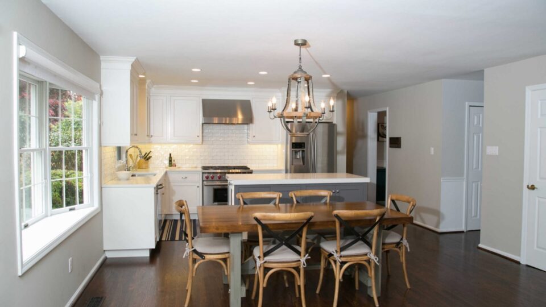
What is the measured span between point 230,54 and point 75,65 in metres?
1.55

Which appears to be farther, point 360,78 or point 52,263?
point 360,78

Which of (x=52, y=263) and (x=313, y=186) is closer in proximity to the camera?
(x=52, y=263)

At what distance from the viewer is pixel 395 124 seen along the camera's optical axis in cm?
691

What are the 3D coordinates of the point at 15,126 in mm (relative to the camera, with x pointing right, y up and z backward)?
(-1534, 161, -2271)

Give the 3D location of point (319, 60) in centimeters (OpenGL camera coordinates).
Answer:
(56, 110, -454)

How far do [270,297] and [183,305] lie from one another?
2.45 ft

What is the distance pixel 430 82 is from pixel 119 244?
16.5 ft

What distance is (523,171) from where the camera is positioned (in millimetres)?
4449

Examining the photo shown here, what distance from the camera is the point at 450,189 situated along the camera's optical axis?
19.1 ft

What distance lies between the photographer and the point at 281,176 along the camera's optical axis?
5.03 m

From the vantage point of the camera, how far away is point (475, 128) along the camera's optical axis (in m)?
5.96

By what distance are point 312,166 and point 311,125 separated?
2.83m

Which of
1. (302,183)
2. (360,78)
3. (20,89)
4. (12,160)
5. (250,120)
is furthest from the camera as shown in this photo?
(250,120)

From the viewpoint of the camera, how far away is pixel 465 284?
12.3 feet

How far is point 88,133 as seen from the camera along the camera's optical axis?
405 centimetres

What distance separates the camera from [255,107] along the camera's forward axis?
23.1 feet

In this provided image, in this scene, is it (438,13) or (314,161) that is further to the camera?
(314,161)

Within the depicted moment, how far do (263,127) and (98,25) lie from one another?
13.5 feet

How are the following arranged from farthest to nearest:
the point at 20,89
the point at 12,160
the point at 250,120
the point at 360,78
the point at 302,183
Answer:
the point at 250,120
the point at 360,78
the point at 302,183
the point at 20,89
the point at 12,160

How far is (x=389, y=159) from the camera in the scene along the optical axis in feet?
23.3

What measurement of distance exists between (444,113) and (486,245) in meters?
1.98

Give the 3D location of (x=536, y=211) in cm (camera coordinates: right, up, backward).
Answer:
(297, -66, -431)
